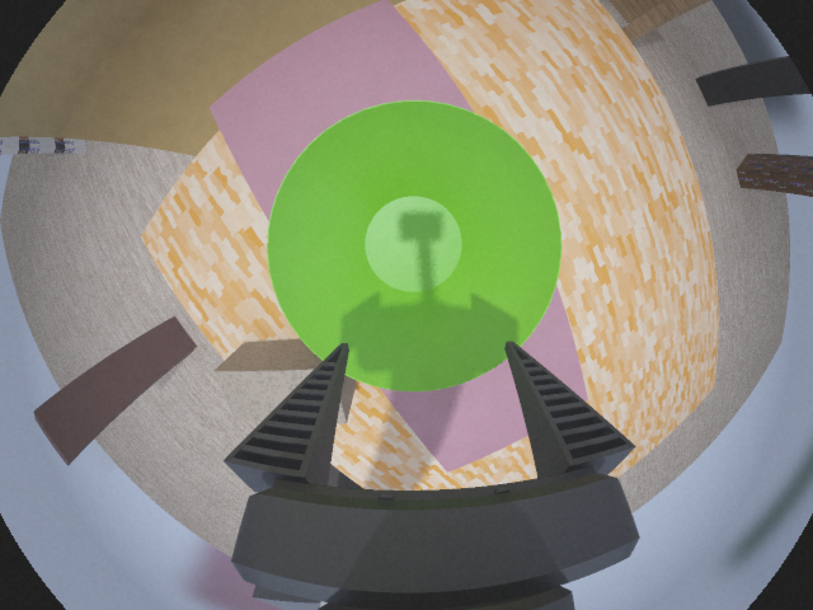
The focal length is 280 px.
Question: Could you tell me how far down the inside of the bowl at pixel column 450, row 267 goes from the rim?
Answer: 8 cm

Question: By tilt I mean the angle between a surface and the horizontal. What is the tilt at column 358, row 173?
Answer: 47 deg

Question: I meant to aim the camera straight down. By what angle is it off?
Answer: 18 deg

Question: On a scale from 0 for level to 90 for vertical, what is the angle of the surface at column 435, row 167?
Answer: 47 deg

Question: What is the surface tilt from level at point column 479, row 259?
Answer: 46 deg

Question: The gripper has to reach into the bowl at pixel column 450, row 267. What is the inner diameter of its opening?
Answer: 24 cm

